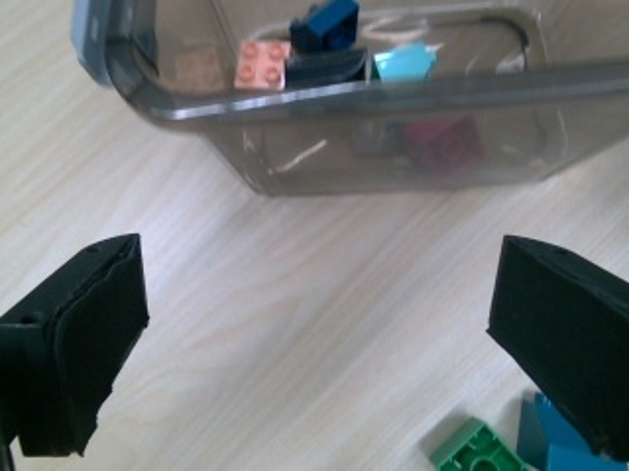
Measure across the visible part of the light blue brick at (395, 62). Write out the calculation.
Physical size ≈ 3.3 cm
Edges: (374, 64), (435, 59)
Apparent size = √((435 − 374)² + (64 − 59)²) = 61 px
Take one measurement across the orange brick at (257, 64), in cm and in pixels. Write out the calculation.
Physical size ≈ 2.9 cm
Edges: (238, 64), (285, 64)
Apparent size = 285 − 238 = 47 px
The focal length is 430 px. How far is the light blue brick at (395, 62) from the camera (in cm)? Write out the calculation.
Depth = focal length × physical size / apparent size = 430 × 3.3 / 61 = 23.3 cm
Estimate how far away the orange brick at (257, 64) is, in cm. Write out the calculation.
Depth = focal length × physical size / apparent size = 430 × 2.9 / 47 = 26.5 cm
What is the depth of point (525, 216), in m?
0.24
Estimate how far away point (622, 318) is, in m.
0.06
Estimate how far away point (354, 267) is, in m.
0.25
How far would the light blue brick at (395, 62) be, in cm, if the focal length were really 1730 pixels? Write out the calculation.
Depth = focal length × physical size / apparent size = 1730 × 3.3 / 61 = 93.6 cm
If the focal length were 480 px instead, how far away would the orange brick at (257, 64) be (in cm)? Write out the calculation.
Depth = focal length × physical size / apparent size = 480 × 2.9 / 47 = 29.6 cm
